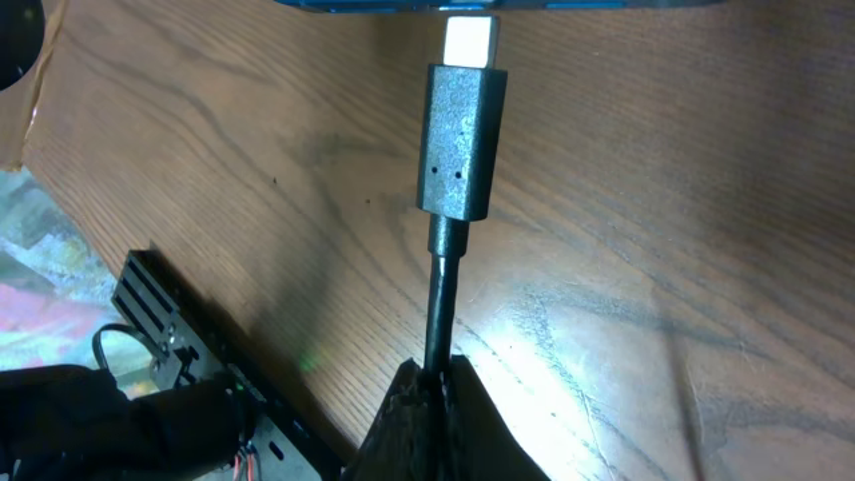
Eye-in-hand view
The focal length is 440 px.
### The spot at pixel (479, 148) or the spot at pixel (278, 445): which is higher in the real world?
The spot at pixel (479, 148)

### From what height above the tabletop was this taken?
24.4 centimeters

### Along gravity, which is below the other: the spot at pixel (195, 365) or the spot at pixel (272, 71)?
The spot at pixel (272, 71)

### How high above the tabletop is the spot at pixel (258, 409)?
2.7 centimeters

